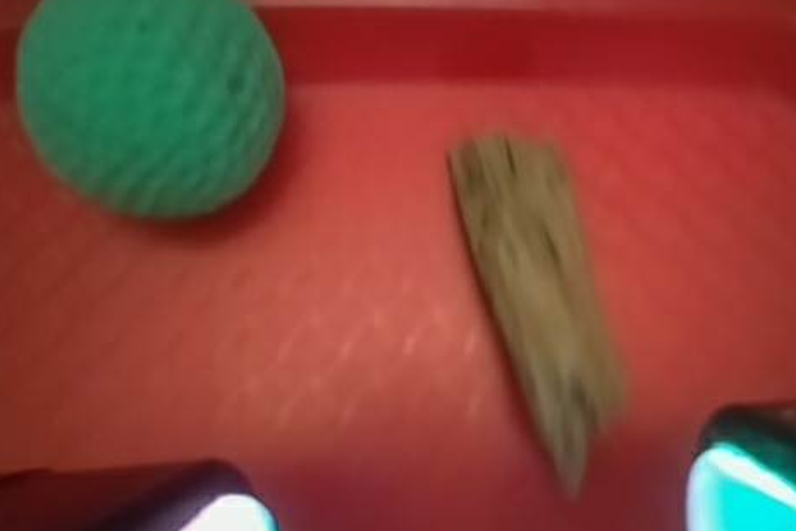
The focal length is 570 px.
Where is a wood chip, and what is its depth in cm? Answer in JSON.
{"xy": [518, 208], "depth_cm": 11.7}
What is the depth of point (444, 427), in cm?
11.2
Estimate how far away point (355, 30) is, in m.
0.116
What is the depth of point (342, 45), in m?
0.118
